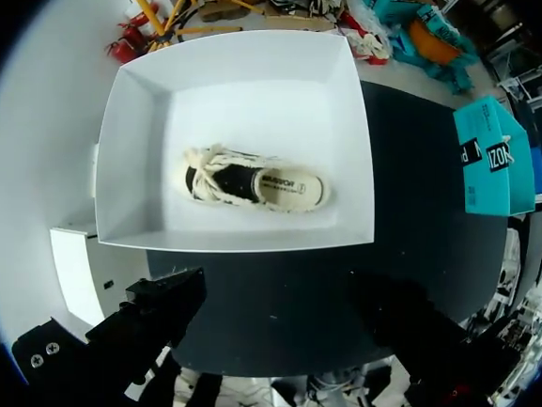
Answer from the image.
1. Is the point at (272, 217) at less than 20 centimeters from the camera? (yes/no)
No
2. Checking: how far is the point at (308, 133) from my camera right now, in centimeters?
34.0
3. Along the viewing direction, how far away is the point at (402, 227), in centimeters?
34.1
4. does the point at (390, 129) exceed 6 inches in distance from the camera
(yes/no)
Yes
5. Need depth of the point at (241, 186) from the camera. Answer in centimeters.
27.2
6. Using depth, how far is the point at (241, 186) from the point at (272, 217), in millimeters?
97
